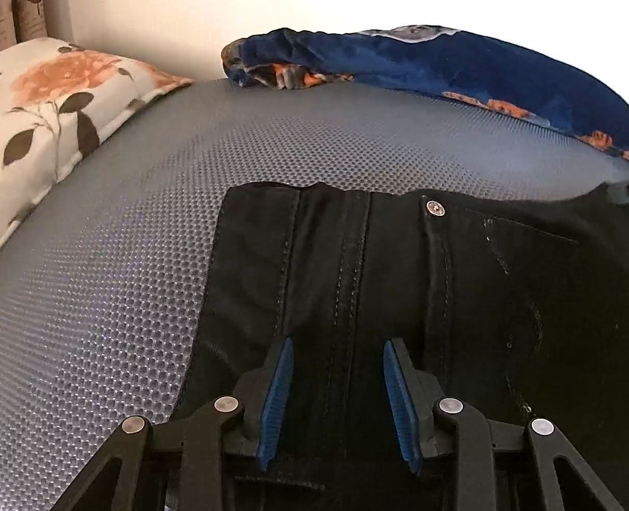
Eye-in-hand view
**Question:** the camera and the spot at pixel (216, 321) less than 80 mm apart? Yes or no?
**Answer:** No

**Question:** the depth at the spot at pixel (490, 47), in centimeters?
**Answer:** 30

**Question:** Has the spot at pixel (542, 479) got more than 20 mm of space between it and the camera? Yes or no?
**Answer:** Yes

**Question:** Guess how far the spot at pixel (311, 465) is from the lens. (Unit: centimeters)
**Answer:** 9

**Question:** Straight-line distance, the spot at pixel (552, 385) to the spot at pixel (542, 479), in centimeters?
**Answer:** 8

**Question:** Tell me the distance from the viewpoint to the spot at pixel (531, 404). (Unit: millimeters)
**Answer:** 94

